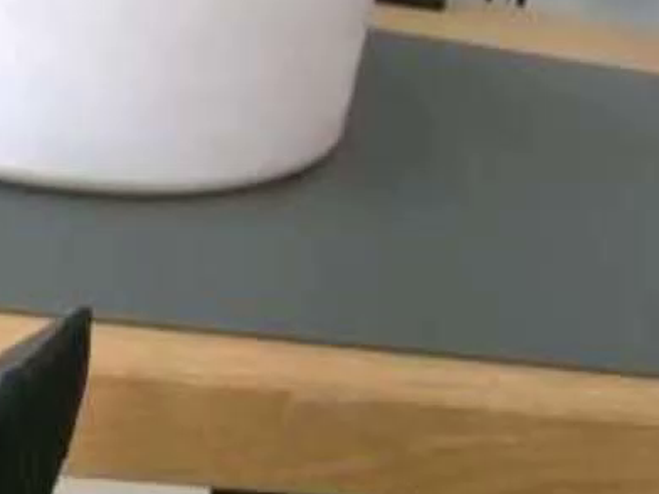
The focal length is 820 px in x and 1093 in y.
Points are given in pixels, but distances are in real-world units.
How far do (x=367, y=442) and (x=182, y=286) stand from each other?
2.46 inches

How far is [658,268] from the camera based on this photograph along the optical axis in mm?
284

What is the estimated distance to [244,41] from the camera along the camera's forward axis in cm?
26.2

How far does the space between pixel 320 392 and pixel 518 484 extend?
56 mm

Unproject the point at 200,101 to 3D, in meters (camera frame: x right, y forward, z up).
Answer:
(-0.040, 0.263, 0.034)

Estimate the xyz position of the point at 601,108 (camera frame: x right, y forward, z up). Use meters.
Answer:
(0.157, 0.477, 0.059)

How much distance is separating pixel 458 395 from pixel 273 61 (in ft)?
0.367

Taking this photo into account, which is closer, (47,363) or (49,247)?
(47,363)

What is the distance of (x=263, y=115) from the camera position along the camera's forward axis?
27.8 cm

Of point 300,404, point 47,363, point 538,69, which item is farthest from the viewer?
point 538,69

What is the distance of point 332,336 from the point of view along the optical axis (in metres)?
0.216

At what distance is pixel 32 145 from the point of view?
25.3cm

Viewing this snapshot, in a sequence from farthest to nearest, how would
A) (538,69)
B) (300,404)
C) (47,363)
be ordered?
(538,69), (300,404), (47,363)

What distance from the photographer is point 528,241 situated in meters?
0.289

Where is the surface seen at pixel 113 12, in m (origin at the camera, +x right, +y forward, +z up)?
(-0.061, 0.240, 0.050)

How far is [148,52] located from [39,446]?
0.495ft

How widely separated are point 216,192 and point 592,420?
139 millimetres

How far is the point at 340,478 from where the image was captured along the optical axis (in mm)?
205

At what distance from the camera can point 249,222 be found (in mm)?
270

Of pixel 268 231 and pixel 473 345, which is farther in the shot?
pixel 268 231

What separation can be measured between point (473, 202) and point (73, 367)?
214mm

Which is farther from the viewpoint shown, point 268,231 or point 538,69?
point 538,69

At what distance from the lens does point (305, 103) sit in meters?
0.292
